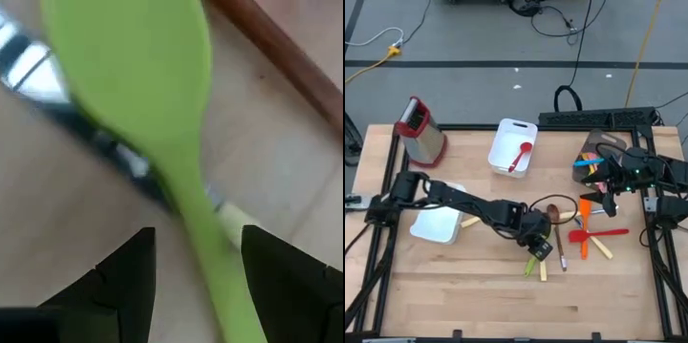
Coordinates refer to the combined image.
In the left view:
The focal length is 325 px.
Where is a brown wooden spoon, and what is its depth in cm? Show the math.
Location: (314, 87)
Opposite edges: (303, 95), (325, 75)
Span in the image = sqrt((325 - 303)**2 + (95 - 75)**2) = 30 px
True span ~ 1.1 cm
Depth = focal length * true span / span in the image = 325 * 1.1 / 30 = 11.9 cm
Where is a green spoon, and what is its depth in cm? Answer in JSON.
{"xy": [143, 57], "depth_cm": 9.1}
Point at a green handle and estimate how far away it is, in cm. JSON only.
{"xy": [200, 246], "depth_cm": 11.2}
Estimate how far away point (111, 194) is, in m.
0.102
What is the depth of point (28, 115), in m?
0.089
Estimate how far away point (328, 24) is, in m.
0.128
